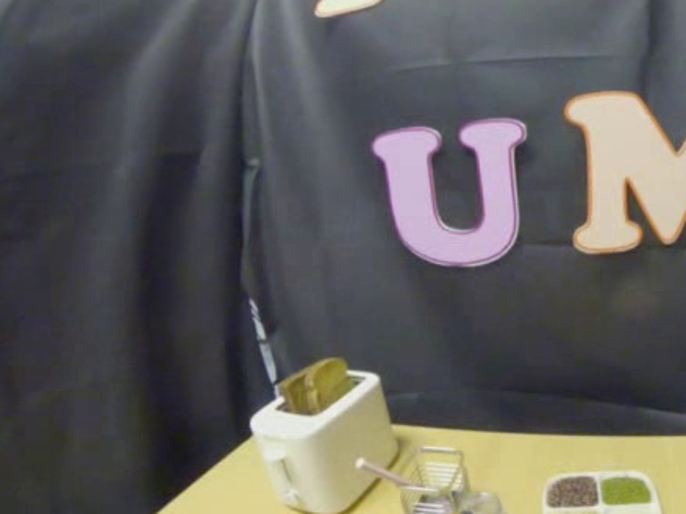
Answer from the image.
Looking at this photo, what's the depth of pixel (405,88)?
0.987 m
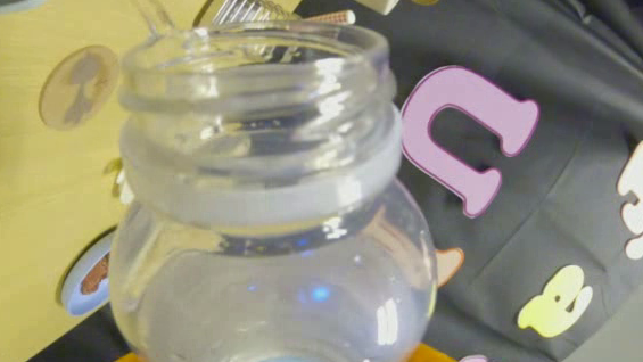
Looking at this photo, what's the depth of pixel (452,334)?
0.889 m
